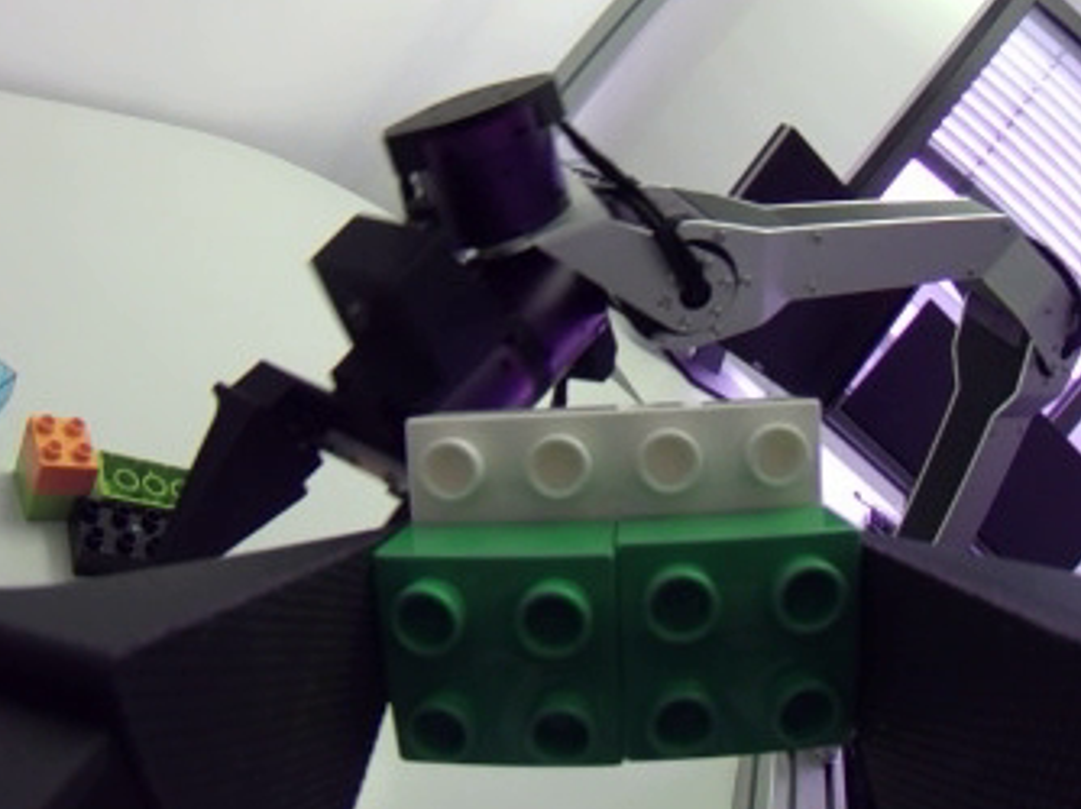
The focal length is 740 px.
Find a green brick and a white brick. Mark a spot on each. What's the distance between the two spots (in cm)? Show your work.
Green brick: pixel (619, 645), depth ≈ 9.7 cm
White brick: pixel (623, 454), depth ≈ 11.5 cm
Offset in the image plane ≈ 2.5 cm
Depth offset = 11.5 - 9.7 = 1.8 cm
Straight-line distance = √(offset in the image plane² + depth offset²) = √(2.5² + 1.8²) = 3.1 cm
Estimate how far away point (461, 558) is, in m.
0.096
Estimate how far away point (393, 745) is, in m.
0.309
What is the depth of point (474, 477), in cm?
11.1
